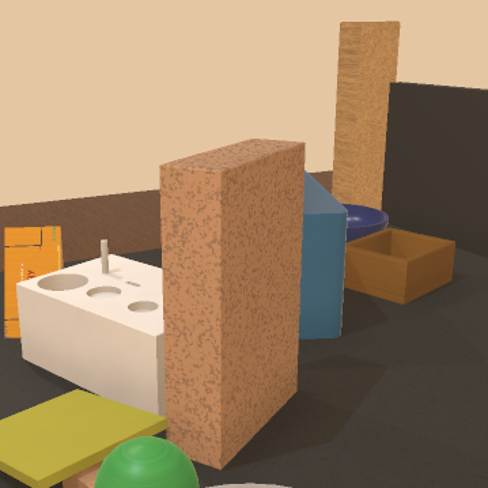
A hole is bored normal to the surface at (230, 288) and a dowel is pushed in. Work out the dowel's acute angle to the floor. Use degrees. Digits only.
0
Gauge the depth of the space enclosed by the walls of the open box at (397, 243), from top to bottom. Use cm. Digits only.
3.9
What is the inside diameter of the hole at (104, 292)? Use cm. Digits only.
2.8
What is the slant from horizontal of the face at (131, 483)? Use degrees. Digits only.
48
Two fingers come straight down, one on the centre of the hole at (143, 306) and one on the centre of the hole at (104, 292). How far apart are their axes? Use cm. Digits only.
4.6
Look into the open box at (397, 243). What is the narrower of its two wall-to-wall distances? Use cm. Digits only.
6.8
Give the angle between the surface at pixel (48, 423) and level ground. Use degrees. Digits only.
10
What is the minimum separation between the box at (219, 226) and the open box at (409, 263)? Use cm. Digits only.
22.1
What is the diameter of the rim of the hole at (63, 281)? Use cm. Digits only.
4.2
